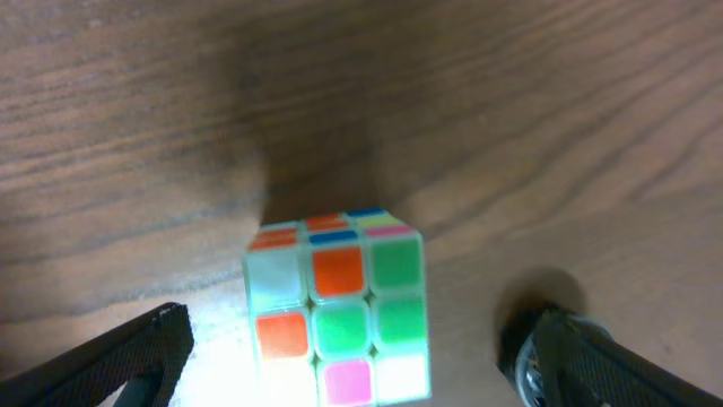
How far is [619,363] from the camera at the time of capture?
6.6 centimetres

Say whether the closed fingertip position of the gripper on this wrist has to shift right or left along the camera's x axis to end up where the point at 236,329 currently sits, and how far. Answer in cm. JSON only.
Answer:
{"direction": "left", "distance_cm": 5.5}

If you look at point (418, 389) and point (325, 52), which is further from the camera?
point (325, 52)

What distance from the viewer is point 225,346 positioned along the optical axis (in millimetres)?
165

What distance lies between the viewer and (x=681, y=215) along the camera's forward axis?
19.5cm

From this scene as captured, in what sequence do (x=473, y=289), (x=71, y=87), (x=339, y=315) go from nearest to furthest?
(x=339, y=315), (x=71, y=87), (x=473, y=289)

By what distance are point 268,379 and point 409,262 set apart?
57 mm

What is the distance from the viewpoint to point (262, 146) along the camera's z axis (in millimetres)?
160

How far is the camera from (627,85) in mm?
183

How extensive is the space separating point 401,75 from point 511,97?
5.5 centimetres

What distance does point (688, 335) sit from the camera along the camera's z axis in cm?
20.2

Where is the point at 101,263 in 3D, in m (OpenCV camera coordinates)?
(-0.110, 0.026, 0.155)

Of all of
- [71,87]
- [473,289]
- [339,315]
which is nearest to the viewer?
[339,315]

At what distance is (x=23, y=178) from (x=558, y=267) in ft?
0.806

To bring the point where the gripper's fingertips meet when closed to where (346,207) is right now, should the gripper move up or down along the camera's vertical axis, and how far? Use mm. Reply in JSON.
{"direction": "up", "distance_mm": 32}

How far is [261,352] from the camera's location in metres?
0.112

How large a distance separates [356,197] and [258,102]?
0.060m

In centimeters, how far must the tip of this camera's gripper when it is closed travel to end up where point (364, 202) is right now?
8.2

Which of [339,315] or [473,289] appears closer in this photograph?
[339,315]

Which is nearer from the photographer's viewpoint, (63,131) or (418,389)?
(418,389)

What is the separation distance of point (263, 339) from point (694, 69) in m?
0.243

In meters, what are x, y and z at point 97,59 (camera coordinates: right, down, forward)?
(-0.106, -0.058, 0.148)

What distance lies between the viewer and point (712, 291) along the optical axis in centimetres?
20.2

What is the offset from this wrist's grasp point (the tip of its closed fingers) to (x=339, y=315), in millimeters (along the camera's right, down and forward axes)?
(-6, 1, 19)

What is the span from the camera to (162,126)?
15.3cm

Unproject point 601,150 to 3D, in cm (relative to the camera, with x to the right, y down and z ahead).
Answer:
(12.3, -2.6, 18.4)

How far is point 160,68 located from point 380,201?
109 millimetres
